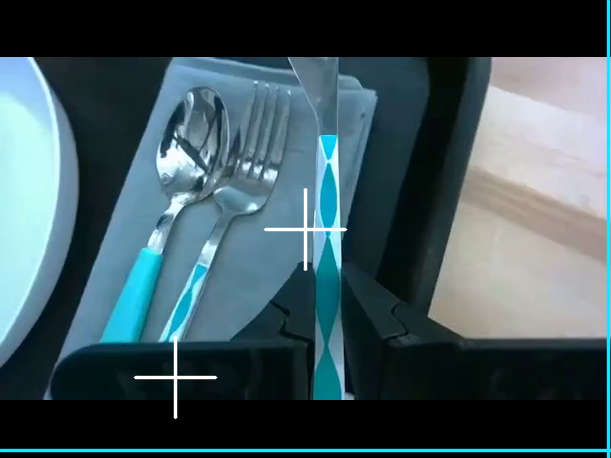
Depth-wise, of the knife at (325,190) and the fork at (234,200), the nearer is the knife.
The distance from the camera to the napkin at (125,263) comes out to 15.8 cm.
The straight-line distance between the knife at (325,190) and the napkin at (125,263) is 11.6 cm.
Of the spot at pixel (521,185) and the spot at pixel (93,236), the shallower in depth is the spot at pixel (521,185).
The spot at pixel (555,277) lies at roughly 13.1 cm from the camera.
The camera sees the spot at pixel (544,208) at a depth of 13.6 cm.
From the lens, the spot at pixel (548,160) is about 14.0 cm away.
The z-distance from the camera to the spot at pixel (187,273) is 15.2 cm.
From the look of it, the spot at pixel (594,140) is 13.7 cm from the camera.
